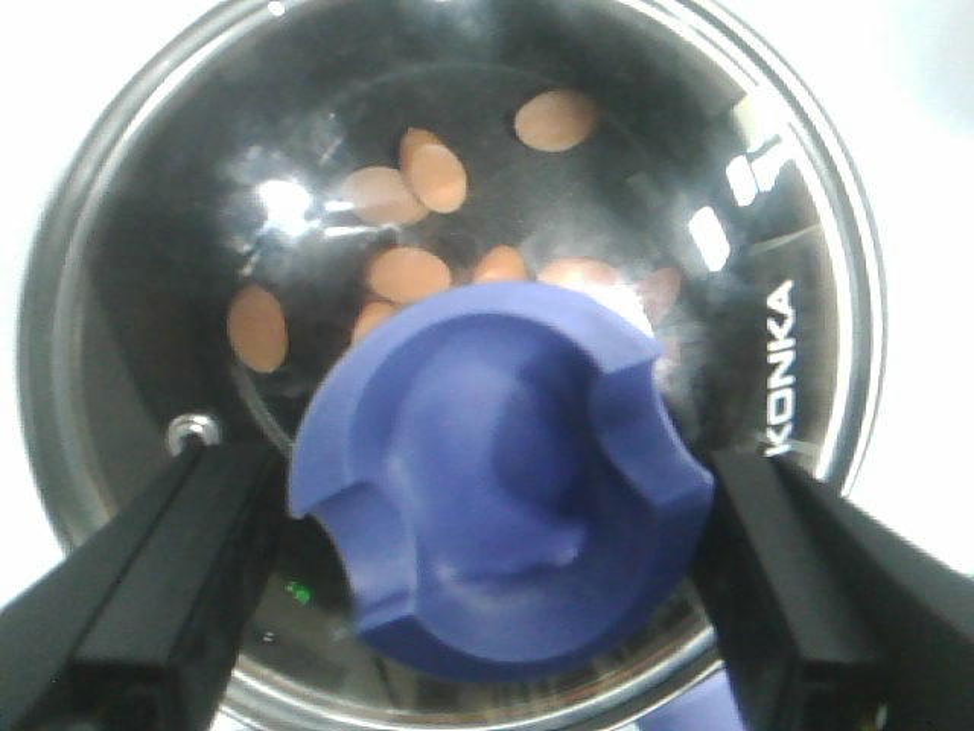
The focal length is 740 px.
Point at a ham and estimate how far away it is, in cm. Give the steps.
Position in the image: (439, 177)
Opposite edges: (415, 147), (459, 209)
Apparent span = sqrt((459 - 415)^2 + (209 - 147)^2) = 76 px
Actual span ≈ 2.2 cm
Depth = focal length * actual span / apparent span = 740 * 2.2 / 76 = 21.4 cm
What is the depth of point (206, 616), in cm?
8.1
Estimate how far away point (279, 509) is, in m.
0.106
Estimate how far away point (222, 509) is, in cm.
9.2
